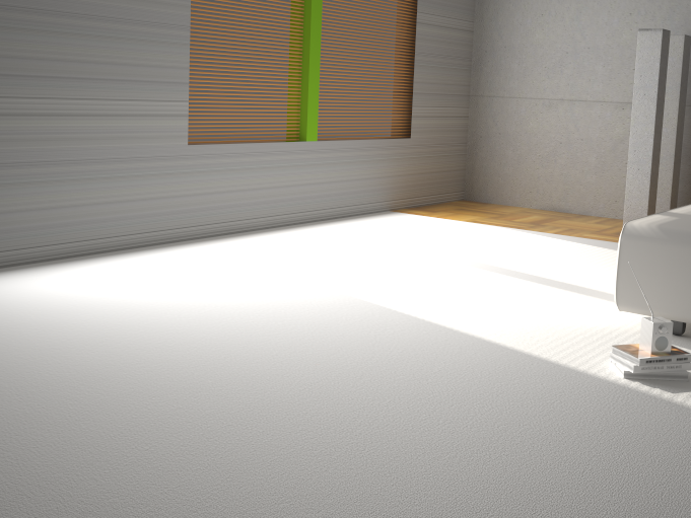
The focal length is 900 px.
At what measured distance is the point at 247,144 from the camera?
6.60 metres

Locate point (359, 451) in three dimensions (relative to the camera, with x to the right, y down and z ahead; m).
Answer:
(0.04, 0.59, 2.78)

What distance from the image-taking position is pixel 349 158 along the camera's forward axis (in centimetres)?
762

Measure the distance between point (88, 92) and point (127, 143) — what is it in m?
0.43

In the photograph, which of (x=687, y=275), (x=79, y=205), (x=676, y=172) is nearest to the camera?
(x=687, y=275)

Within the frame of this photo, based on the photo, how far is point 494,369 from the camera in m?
3.64

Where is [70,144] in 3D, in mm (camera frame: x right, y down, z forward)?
(-1639, -687, 5391)

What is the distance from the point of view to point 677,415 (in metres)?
3.19

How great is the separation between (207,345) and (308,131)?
11.8ft

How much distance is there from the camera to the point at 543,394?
335cm

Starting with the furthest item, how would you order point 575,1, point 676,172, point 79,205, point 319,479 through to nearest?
point 575,1 → point 676,172 → point 79,205 → point 319,479

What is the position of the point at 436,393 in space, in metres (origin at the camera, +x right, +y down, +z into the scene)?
(0.34, 0.49, 3.32)

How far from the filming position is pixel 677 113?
7.53 meters

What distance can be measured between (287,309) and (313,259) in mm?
1347

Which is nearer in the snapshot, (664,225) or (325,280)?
(664,225)

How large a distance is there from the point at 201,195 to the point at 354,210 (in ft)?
6.03

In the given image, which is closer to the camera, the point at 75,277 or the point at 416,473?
the point at 416,473

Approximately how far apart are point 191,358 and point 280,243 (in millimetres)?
2712

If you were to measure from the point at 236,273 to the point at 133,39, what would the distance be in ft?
5.47

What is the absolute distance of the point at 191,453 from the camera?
2.73m

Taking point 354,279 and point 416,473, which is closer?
point 416,473

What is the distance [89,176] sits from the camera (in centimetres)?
554

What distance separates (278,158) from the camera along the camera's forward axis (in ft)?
22.6
